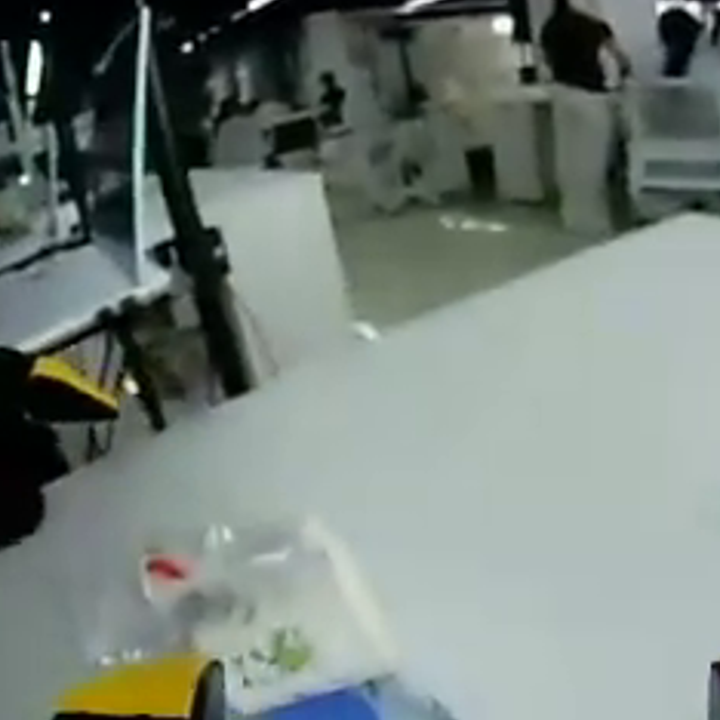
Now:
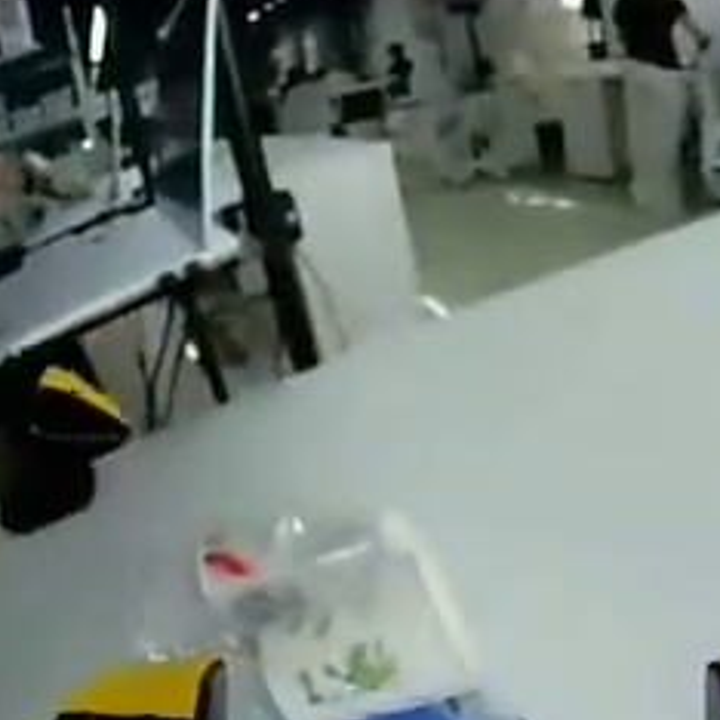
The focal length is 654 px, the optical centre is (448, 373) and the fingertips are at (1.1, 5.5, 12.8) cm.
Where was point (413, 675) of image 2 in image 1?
[330, 658]
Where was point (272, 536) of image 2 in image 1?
[204, 544]
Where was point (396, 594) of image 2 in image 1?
[313, 587]
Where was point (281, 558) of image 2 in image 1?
[213, 562]
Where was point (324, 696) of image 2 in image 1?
[253, 679]
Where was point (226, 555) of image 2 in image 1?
[165, 562]
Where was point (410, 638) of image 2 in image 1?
[327, 626]
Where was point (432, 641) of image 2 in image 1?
[348, 628]
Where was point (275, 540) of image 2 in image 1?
[207, 546]
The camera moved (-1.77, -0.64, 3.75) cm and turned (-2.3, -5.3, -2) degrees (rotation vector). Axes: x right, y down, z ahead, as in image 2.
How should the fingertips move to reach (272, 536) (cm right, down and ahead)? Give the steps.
In image 1: (204, 544)
Lens distortion: too large to triangulate
Depth ≈ 32.9 cm
Right of the camera ≈ -9.3 cm
Down from the camera ≈ 8.7 cm
From the fingertips = (right, down, depth) − fingertips = (-9.3, 8.7, 32.9) − (1.1, 5.5, 12.8) = (-10.4, 3.2, 20.1) cm
Would closing now pinch that exact spot? no
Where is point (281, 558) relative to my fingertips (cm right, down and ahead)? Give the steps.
In image 1: (213, 562)
Lens distortion: too large to triangulate
Depth ≈ 31.6 cm
Right of the camera ≈ -8.5 cm
Down from the camera ≈ 9.5 cm
From the fingertips = (right, down, depth) − fingertips = (-8.5, 9.5, 31.6) − (1.1, 5.5, 12.8) = (-9.6, 4.0, 18.8) cm
Would closing now pinch that exact spot? no
